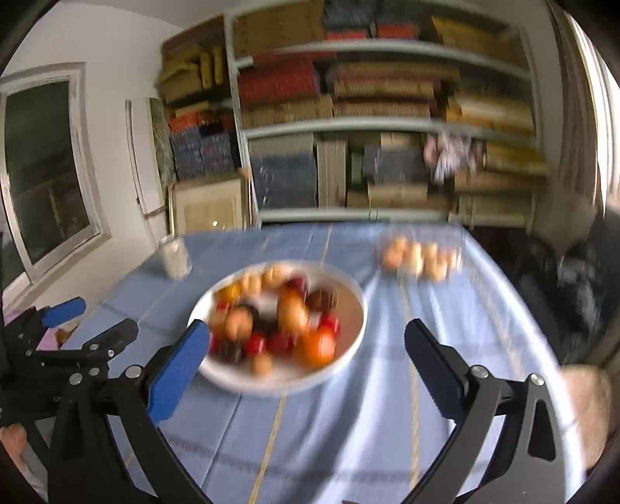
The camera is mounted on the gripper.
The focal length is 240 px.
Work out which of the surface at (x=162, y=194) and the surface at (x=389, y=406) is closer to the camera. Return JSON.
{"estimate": "surface at (x=389, y=406)"}
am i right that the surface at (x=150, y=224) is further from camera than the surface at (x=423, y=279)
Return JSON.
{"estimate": true}
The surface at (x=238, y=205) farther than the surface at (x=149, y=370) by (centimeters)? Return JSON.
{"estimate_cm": 128.1}
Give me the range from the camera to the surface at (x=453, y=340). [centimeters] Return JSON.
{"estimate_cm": 26.7}
